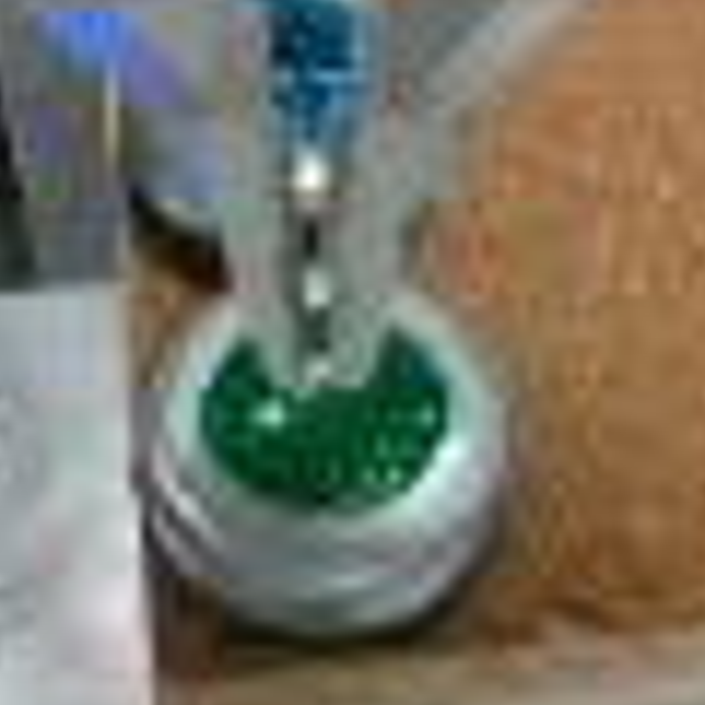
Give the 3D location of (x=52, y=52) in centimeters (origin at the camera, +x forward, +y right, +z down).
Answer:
(138.1, -33.5, -33.7)

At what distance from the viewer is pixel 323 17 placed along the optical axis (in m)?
0.263

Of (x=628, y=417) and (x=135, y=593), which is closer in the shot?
(x=628, y=417)

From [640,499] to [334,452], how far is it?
0.078 m

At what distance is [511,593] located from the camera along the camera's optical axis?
243 millimetres

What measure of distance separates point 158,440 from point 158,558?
0.032 m

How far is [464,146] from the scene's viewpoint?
0.305 metres

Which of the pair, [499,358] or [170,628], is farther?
[499,358]

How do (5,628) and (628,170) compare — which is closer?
(628,170)

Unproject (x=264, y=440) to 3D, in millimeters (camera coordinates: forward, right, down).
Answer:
(214, -15, 15)

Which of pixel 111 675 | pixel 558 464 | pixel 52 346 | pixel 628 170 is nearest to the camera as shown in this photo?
pixel 558 464

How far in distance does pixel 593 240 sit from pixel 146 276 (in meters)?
0.105

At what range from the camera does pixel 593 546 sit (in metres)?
0.250

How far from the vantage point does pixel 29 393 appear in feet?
2.480

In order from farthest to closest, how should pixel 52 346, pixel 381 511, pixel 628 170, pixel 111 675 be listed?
pixel 52 346 > pixel 111 675 > pixel 628 170 > pixel 381 511

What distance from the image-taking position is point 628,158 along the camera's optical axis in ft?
1.007

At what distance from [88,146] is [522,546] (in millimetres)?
1339

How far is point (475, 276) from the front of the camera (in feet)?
0.932

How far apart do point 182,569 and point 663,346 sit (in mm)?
120

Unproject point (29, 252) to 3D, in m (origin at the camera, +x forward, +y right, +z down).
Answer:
(1.780, -0.465, -0.144)

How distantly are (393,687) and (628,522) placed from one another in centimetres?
5.8

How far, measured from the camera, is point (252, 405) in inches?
8.53

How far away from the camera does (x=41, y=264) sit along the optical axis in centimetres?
167.1
